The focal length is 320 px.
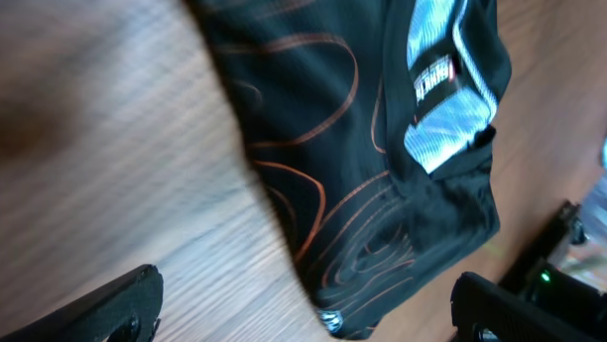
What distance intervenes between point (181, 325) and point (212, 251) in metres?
0.04

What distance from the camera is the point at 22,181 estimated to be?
0.11 meters

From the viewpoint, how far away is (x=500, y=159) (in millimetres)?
318

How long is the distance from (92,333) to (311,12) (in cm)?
12.3

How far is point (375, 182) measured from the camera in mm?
172

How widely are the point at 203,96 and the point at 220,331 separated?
0.13 meters

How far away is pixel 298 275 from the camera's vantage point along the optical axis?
0.680 ft

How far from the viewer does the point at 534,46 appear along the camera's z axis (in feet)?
0.93

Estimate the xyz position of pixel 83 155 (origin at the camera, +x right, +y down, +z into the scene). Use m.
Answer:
(-0.082, -0.006, 0.121)

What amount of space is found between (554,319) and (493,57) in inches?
6.47

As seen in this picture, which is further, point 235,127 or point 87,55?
point 235,127

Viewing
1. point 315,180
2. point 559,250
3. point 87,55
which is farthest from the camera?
point 559,250

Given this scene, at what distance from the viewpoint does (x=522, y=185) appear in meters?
0.37

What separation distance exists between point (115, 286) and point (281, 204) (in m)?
0.10

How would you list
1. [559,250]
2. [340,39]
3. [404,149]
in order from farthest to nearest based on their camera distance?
[559,250], [404,149], [340,39]

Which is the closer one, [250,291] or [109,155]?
[109,155]

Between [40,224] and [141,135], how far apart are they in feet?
0.16

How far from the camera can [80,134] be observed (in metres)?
0.12

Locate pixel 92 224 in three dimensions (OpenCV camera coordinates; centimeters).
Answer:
(-8.5, 2.2, 13.0)

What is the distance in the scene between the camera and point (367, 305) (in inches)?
8.96

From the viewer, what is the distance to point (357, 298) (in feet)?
0.71

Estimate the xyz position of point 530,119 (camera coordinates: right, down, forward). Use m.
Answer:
(0.236, -0.054, 0.327)

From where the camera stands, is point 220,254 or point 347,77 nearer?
point 347,77
